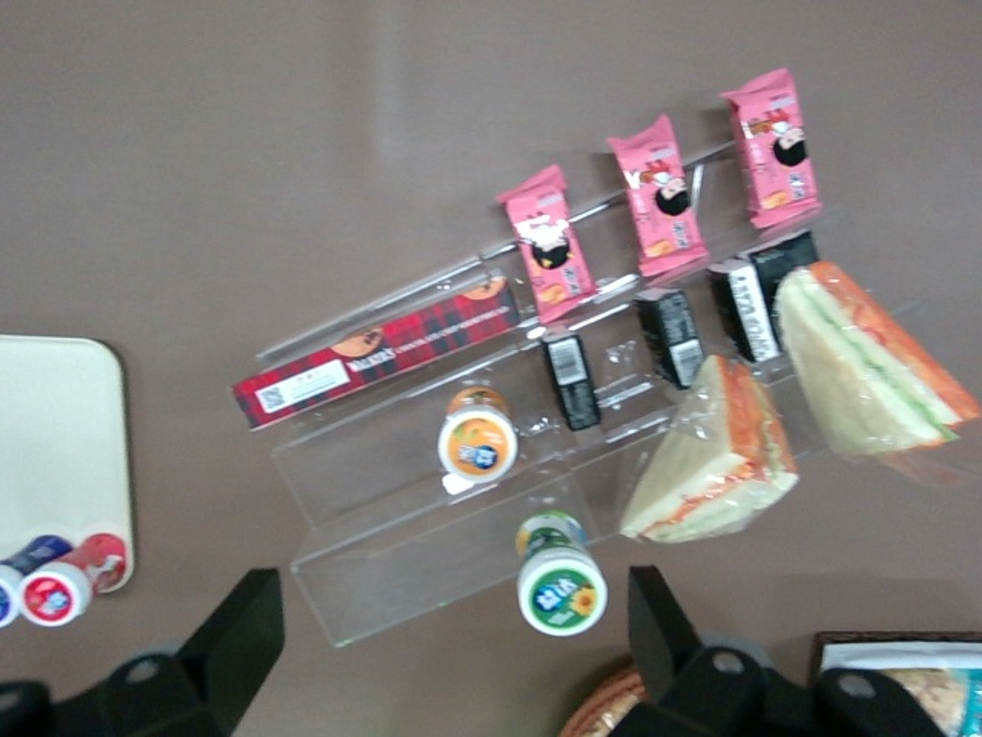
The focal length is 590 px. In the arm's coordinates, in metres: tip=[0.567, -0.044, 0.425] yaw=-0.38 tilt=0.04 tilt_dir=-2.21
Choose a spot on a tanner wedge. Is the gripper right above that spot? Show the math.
Tanner wedge: pixel (714, 461)
Spot straight below the gripper: (493, 354)
Offset right in the picture ≈ 0.134 m
Offset up in the picture ≈ -0.035 m
Picture right, in the arm's axes = (cos(yaw), sin(yaw)) = (cos(-0.38), sin(-0.38)) = (0.929, -0.371)
Picture up, in the arm's axes = (-sin(yaw), cos(yaw)) = (0.371, 0.929)
Move = offset right * picture right + offset up * picture up = 0.134 * (0.929, -0.371) + (-0.035) * (0.371, 0.929) = (0.112, -0.082) m
Goal = tip + move = (0.567, -0.044) + (0.112, -0.082) = (0.679, -0.126) m
Distance to move = sqrt(0.112^2 + (-0.082)^2) = 0.139 m
Lined up (within 0.02 m)? 0.139 >= 0.02, so no
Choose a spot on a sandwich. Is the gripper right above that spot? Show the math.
Sandwich: pixel (875, 360)
Spot straight below the gripper: (493, 354)
Offset right in the picture ≈ 0.245 m
Offset up in the picture ≈ 0.018 m
Picture right, in the arm's axes = (cos(yaw), sin(yaw)) = (cos(-0.38), sin(-0.38)) = (0.929, -0.371)
Picture up, in the arm's axes = (-sin(yaw), cos(yaw)) = (0.371, 0.929)
Move = offset right * picture right + offset up * picture up = 0.245 * (0.929, -0.371) + 0.018 * (0.371, 0.929) = (0.234, -0.074) m
Goal = tip + move = (0.567, -0.044) + (0.234, -0.074) = (0.801, -0.118) m
Distance to move = sqrt(0.234^2 + (-0.074)^2) = 0.245 m
Lined up (within 0.02 m)? 0.245 >= 0.02, so no
